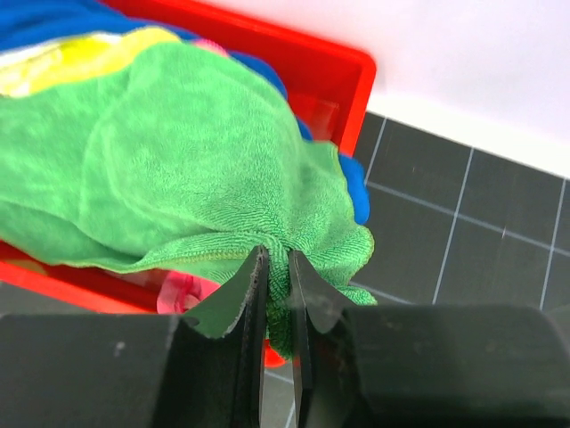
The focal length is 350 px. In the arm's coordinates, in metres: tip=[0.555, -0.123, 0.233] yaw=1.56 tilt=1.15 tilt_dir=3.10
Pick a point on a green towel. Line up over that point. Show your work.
Green towel: at (169, 162)
Spot straight below the gripper: (269, 289)
Gap right in the picture: about -0.070 m
Gap up in the picture: about 0.076 m
Picture right, in the arm's axes = (cos(yaw), sin(yaw)) = (cos(1.56), sin(1.56)) = (0.011, 1.000)
Picture up, in the arm's axes = (-sin(yaw), cos(yaw)) = (-1.000, 0.011)
Move = gap right * picture right + gap up * picture up = -0.070 * (0.011, 1.000) + 0.076 * (-1.000, 0.011) = (-0.077, -0.069) m
New position = tip + move = (0.555, -0.123) + (-0.077, -0.069) = (0.478, -0.192) m
Length of the move = sqrt((-0.077)^2 + (-0.069)^2) = 0.103 m
Already lined up (within 0.02 m)? 0.103 >= 0.02, so no
